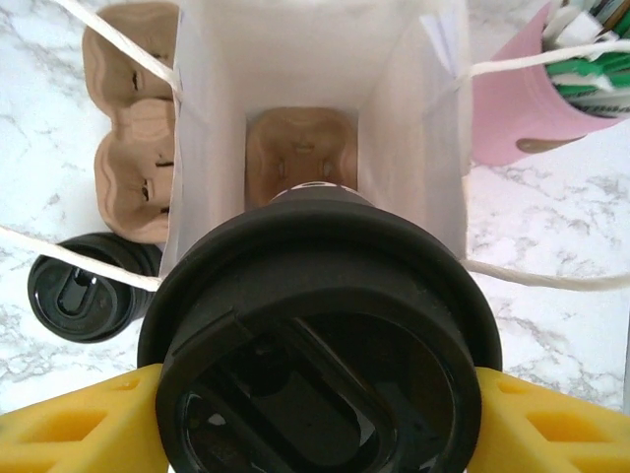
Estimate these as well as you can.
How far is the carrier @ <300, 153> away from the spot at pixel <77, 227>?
24.6 cm
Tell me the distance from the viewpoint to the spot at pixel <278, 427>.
8.0 cm
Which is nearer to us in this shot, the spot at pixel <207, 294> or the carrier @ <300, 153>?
the spot at pixel <207, 294>
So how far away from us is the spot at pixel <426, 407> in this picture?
7.8 cm
